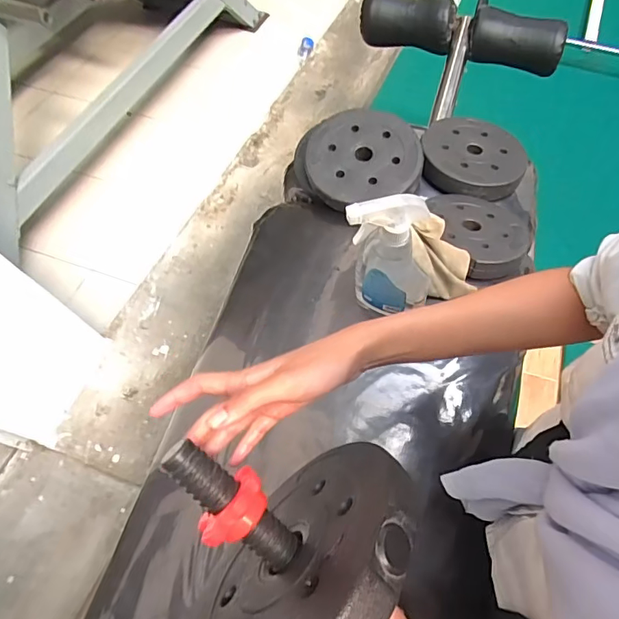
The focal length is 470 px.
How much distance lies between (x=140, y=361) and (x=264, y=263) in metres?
0.737

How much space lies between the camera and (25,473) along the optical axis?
51.14 inches

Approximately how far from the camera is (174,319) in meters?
1.391

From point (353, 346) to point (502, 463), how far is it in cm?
20.9

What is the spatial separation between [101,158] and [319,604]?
2.146 m

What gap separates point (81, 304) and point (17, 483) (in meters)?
0.774

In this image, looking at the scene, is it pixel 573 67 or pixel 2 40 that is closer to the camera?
pixel 2 40

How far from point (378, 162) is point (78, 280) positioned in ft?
4.791

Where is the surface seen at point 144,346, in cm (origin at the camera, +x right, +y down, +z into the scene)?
(-42.5, 9.5, 136.6)

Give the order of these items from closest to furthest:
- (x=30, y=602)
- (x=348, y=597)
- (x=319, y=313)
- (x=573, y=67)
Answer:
(x=348, y=597)
(x=319, y=313)
(x=30, y=602)
(x=573, y=67)

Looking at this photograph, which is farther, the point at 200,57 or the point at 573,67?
the point at 200,57

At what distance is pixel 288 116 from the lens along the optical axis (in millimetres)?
1663

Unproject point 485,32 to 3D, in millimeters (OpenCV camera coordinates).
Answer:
(428, -668, 1062)

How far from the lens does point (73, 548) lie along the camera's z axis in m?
1.198

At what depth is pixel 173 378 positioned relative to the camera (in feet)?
4.358

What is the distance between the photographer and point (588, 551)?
0.207 m

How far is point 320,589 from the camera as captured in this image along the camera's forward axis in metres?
0.276

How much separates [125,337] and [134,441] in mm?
297

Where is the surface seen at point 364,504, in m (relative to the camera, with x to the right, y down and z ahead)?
(0.038, 0.124, 0.307)

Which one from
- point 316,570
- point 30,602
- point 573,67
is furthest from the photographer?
point 573,67

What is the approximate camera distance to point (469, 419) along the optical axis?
605mm

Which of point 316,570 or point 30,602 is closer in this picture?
point 316,570

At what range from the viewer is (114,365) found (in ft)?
4.425
